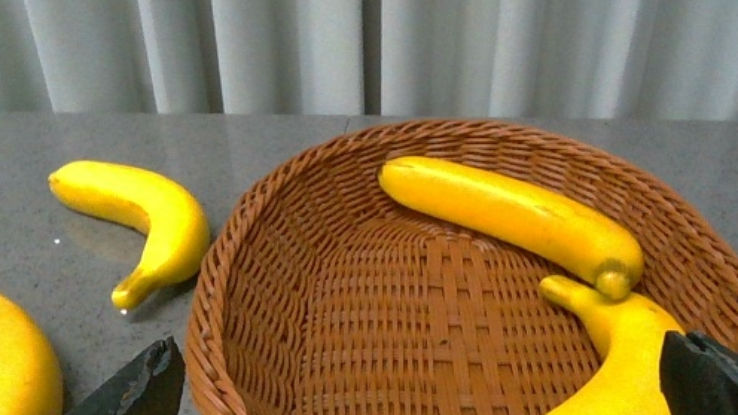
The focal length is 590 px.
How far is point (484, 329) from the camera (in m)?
0.319
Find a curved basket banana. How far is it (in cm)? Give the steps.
Position in the image: (493, 203)
Edge pixels: (503, 240), (528, 183)
Size in pixels = √((528 - 503)² + (240 - 183)²) = 62 px
Physical size ≈ 4.0 cm
Distance from the camera = focal length · physical size / size in pixels = 590 · 4.0 / 62 = 38.1 cm
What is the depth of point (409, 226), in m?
0.411
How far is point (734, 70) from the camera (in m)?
0.592
